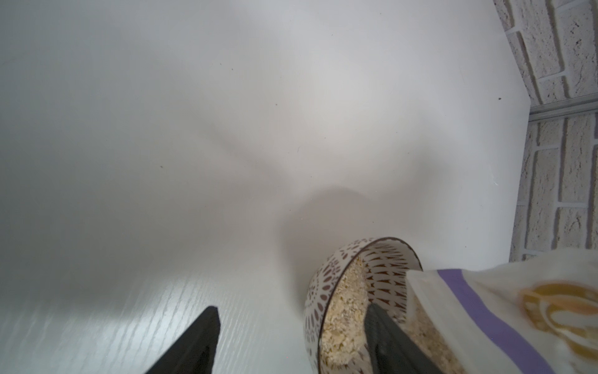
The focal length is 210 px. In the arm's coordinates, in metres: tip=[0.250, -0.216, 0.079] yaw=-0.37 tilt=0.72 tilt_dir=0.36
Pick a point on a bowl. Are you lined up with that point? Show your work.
Bowl: pixel (389, 257)
Going straight down, the gripper lands at: (245, 266)
Offset right in the image ≈ 0.102 m
Offset up in the image ≈ -0.001 m
Image right, in the arm's axes = (cos(yaw), sin(yaw)) = (cos(-0.37), sin(-0.37)) = (0.932, -0.362)
Image up, in the arm's axes = (-sin(yaw), cos(yaw)) = (0.362, 0.932)
Move = offset right × image right + offset up × image up = 0.102 × (0.932, -0.362) + (-0.001) × (0.362, 0.932) = (0.095, -0.038) m
Goal = tip + move = (0.250, -0.216) + (0.095, -0.038) = (0.345, -0.254) m
Length of the move = √(0.095² + (-0.038)²) = 0.102 m
Lined up (within 0.02 m)? 0.102 ≥ 0.02, so no
